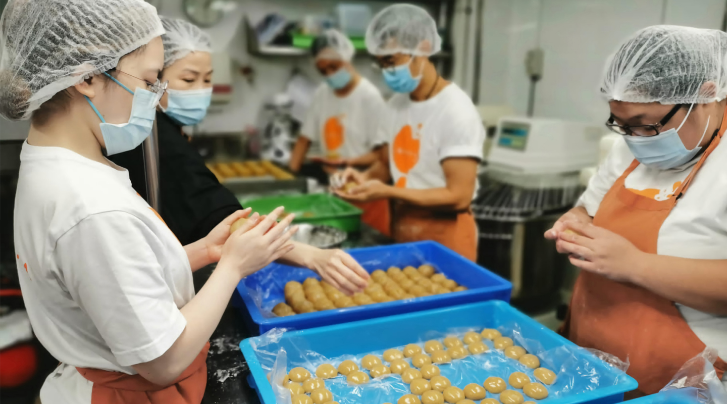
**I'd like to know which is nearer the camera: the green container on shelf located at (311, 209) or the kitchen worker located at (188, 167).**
the kitchen worker

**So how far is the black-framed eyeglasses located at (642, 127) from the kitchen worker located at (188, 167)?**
about 32.0 inches

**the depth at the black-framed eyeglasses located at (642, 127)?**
about 41.4 inches

